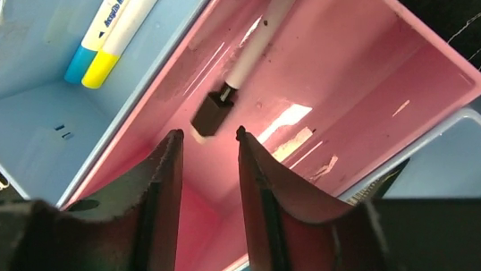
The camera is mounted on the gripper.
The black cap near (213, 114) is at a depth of 0.189 m.
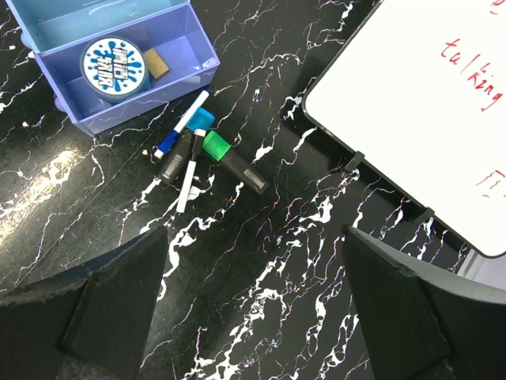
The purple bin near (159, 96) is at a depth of 0.363 m.
